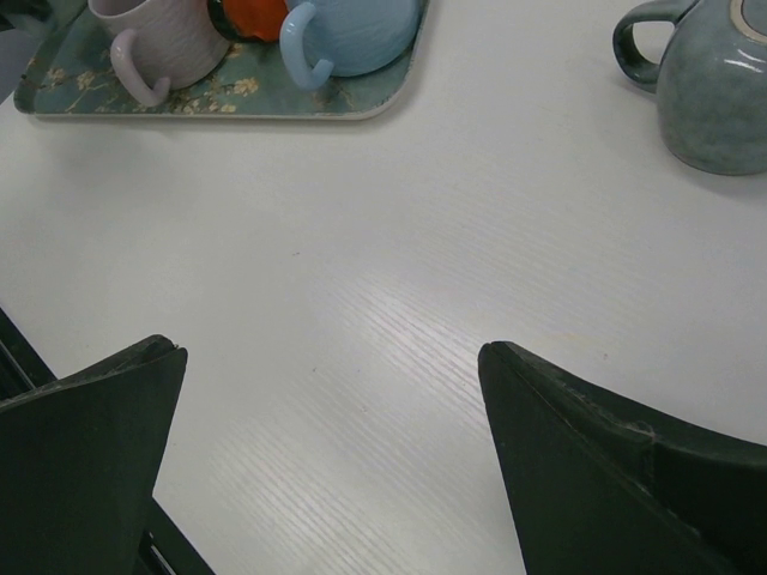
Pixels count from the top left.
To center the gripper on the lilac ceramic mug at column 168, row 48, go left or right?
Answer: left
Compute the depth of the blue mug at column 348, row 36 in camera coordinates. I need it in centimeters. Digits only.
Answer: 38.8
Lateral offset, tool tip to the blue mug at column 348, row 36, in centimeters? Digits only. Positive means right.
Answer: 0.9
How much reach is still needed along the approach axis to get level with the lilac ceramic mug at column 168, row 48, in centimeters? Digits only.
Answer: 36.2
